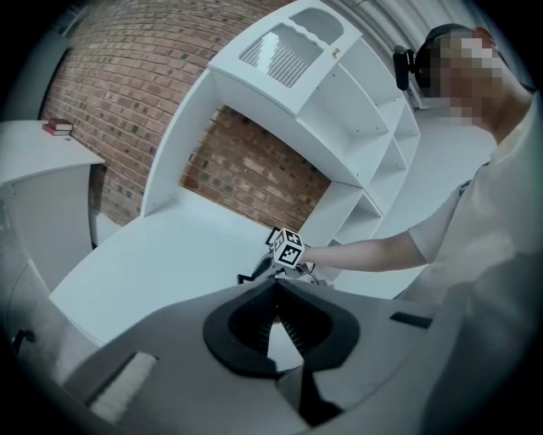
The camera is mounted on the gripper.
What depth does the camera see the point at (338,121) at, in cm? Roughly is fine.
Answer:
58 cm
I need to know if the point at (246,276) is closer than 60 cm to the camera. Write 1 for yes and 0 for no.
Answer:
1
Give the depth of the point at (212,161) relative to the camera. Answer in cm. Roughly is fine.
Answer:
59 cm
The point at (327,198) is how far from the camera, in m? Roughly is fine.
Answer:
0.68 m
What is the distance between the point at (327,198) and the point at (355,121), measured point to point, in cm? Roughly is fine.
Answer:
45 cm
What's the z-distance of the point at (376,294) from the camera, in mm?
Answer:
673 mm
